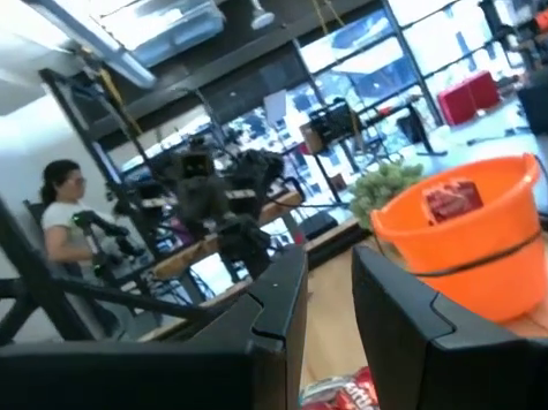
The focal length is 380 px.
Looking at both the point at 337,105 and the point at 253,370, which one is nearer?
the point at 253,370

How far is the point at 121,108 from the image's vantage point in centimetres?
423.8

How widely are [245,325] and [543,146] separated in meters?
3.93

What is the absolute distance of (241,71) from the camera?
13.631ft

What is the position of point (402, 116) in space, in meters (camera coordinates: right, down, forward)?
(1.385, -0.954, 3.946)

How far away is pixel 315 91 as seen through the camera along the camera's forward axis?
13.580 ft

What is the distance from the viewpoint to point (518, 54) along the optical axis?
11.861 feet

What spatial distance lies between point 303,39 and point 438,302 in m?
4.44

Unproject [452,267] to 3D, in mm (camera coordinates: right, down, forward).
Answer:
(162, 57, 327)

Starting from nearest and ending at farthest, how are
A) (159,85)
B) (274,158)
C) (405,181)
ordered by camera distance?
(405,181) < (274,158) < (159,85)

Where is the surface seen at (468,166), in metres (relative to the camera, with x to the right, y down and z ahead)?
(0.230, -0.046, 0.424)

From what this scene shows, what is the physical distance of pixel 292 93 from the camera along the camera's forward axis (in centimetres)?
409.8

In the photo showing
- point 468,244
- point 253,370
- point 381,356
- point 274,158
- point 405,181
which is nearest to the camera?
point 253,370

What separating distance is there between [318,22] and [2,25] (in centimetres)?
286.2

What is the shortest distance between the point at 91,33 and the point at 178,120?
1.19 meters

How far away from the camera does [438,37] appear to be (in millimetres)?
4037

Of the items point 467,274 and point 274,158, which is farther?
point 274,158

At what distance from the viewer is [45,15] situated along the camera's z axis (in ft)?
9.51

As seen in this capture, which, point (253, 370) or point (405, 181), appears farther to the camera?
point (405, 181)

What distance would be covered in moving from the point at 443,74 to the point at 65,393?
15.497ft

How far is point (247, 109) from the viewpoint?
4182 millimetres

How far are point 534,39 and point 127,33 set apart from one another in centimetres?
385.6

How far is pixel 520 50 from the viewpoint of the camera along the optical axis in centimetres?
352.3
